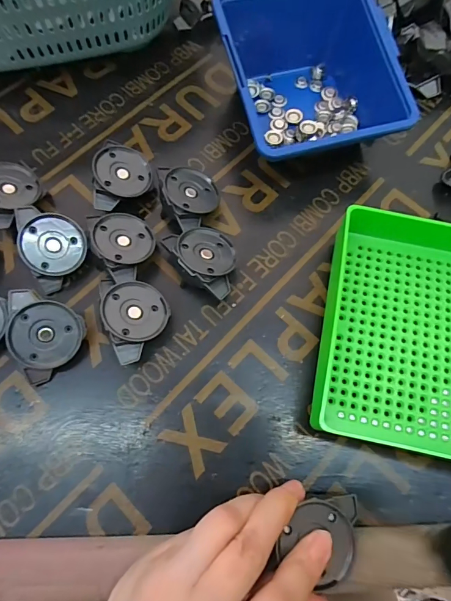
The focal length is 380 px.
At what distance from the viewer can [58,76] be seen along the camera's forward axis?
0.337 meters

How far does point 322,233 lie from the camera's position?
0.287 metres

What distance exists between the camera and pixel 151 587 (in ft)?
0.562

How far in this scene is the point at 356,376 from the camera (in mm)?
240

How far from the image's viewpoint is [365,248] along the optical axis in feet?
0.891

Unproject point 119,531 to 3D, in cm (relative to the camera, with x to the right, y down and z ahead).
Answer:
(-6.2, 13.6, 22.0)

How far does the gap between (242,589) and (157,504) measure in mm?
75

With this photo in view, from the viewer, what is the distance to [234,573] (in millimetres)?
171

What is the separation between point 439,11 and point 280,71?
0.451 feet

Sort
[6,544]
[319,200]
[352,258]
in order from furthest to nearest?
[319,200]
[352,258]
[6,544]

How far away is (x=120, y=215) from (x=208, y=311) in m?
0.093

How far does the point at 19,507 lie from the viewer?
22.4 centimetres

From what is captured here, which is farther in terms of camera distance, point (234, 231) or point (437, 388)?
point (234, 231)

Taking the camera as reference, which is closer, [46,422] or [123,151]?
[46,422]

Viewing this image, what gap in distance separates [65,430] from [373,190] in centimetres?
28.5

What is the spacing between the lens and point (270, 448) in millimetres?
237

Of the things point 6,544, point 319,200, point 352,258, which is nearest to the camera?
point 6,544

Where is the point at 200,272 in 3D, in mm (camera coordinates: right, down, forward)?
(-17, -18, 249)

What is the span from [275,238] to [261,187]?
0.152 feet

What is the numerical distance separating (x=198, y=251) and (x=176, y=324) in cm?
5.3

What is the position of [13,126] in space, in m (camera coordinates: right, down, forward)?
(-0.179, -0.147, 0.316)

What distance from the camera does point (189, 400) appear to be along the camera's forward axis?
0.806ft
